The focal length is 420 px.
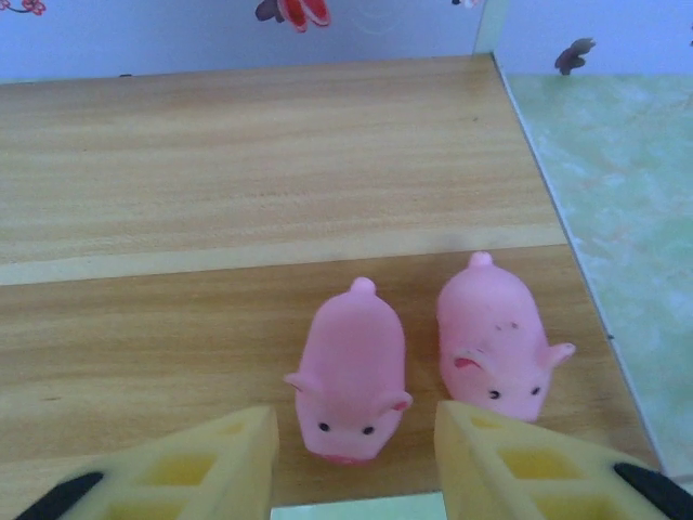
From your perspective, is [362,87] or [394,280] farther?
[362,87]

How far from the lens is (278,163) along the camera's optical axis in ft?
0.595

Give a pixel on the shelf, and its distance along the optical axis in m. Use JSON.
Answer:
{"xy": [217, 141], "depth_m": 0.188}

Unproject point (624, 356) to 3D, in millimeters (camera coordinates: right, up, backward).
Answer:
(198, -69, -301)

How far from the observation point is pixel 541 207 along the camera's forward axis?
6.62 inches

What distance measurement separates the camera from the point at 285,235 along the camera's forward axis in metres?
0.162

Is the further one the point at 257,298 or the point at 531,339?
the point at 257,298

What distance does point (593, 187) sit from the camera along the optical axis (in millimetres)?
379

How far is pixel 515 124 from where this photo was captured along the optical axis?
0.632 feet

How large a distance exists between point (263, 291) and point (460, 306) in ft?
0.226

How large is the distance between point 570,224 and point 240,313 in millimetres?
314

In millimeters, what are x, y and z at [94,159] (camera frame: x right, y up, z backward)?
(-112, 44, -184)

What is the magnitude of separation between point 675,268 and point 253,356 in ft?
1.170

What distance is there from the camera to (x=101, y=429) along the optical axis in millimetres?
127

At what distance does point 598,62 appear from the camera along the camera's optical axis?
44.7 centimetres

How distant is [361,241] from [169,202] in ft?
0.263

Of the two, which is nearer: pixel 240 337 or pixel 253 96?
pixel 240 337

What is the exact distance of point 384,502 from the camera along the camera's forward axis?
0.118 metres
